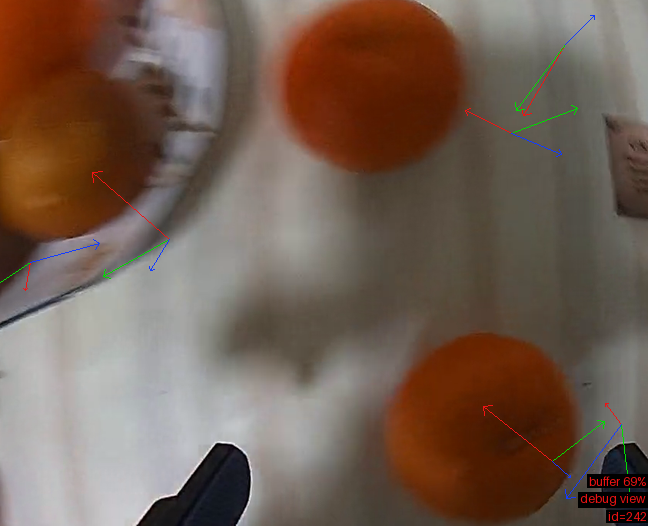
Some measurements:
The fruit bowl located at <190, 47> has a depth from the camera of 15.5 centimetres.
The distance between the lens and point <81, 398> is 16.0 centimetres.
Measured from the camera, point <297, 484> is 15.7 centimetres away.
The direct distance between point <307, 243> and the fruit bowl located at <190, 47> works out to 8.5 centimetres.
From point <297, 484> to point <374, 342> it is 5.9 centimetres.
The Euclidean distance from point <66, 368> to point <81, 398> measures 1.3 centimetres.
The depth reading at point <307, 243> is 16.8 centimetres.
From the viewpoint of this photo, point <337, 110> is 13.3 centimetres away.
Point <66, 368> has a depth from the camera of 16.2 centimetres.
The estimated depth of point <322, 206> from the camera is 16.9 centimetres.
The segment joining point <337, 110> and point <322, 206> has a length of 4.4 centimetres.
